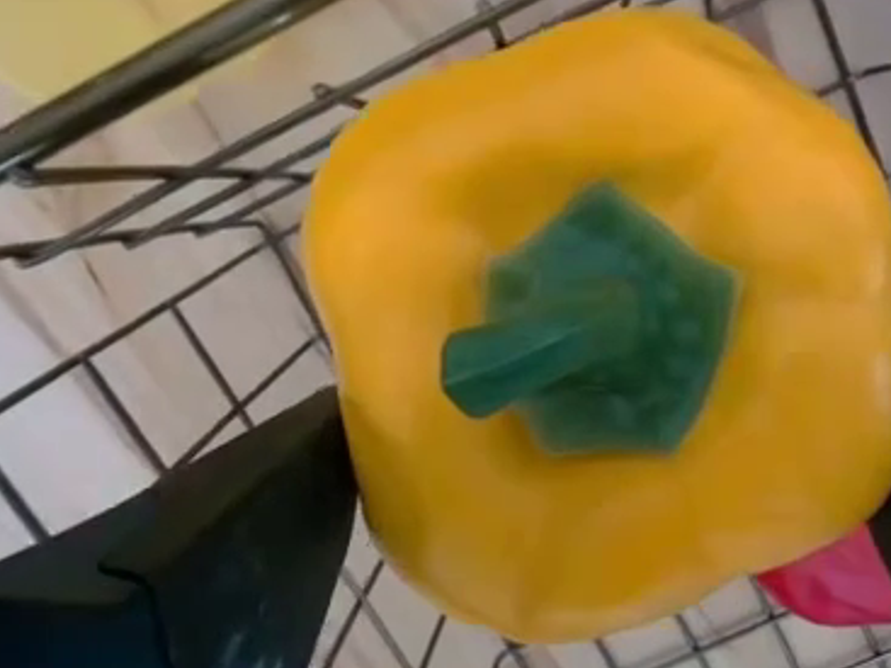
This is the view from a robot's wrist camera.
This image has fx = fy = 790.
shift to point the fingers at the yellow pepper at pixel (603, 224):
left 0 cm, up 3 cm
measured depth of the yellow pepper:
8 cm
